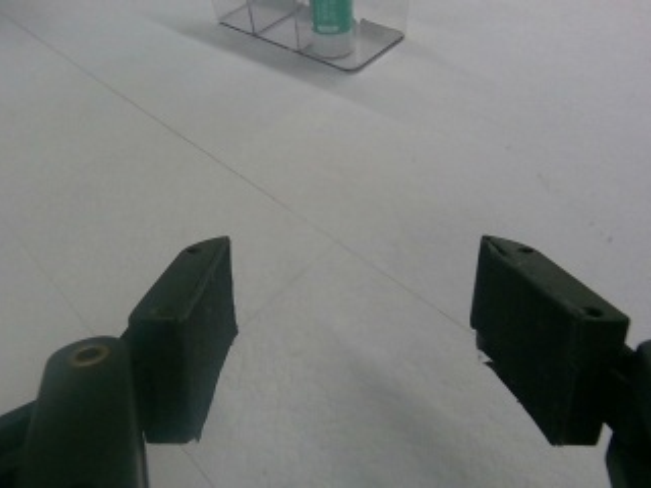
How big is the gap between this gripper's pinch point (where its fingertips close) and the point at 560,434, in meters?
0.057

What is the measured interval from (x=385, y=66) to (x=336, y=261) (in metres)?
0.145

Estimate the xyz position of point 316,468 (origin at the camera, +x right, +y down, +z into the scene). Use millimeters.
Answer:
(-3, 67, 132)

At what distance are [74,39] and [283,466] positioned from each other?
0.332 m

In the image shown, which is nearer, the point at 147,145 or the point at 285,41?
the point at 147,145

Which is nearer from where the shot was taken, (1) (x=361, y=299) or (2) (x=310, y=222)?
(1) (x=361, y=299)

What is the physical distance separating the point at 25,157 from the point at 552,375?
264 mm

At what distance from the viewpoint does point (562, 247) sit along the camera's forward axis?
0.177 meters

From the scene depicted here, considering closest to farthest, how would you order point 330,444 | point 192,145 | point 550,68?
point 330,444, point 192,145, point 550,68

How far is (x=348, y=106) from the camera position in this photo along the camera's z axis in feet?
0.792

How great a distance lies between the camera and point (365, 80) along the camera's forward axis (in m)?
0.256

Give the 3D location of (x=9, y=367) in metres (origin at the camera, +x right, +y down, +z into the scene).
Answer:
(-0.116, 0.045, 0.158)

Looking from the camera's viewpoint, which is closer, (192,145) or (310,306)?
(310,306)

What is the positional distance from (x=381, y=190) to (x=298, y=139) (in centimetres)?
5.6

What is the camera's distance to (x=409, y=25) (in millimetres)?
293

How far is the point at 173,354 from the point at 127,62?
0.282m

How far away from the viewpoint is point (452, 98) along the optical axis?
0.788 feet

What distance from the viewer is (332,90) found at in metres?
0.252

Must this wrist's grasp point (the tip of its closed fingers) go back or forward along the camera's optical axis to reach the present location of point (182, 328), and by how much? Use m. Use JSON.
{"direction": "back", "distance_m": 0.045}

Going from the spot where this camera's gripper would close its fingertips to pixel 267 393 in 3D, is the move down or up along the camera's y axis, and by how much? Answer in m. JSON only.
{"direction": "down", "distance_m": 0.043}

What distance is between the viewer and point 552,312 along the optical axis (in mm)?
74

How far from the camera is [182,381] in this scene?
0.229 feet

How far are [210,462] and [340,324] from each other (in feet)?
0.203

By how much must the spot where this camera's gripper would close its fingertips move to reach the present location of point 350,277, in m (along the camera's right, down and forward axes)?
(0.004, 0.007, 0.060)

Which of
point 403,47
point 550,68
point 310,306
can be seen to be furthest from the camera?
point 403,47

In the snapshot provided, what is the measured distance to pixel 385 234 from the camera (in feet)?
0.608

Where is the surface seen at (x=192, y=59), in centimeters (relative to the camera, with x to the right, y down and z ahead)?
(-8.6, -12.0, 28.4)
